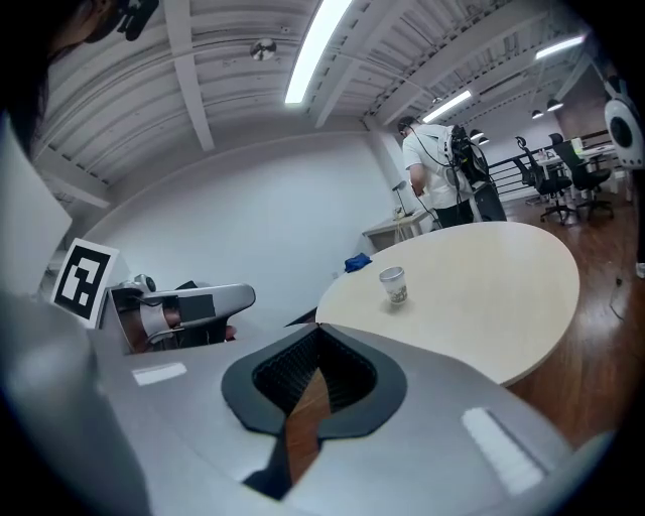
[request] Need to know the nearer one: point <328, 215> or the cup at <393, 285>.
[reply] The cup at <393, 285>.
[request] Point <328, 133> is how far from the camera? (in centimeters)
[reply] 210.0cm.
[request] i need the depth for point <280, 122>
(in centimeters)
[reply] 179.5cm.
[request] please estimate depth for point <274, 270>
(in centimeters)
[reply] 184.8cm.
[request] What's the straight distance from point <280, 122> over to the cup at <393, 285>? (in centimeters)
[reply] 261.2cm.
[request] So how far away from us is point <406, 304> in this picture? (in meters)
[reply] 0.378m.
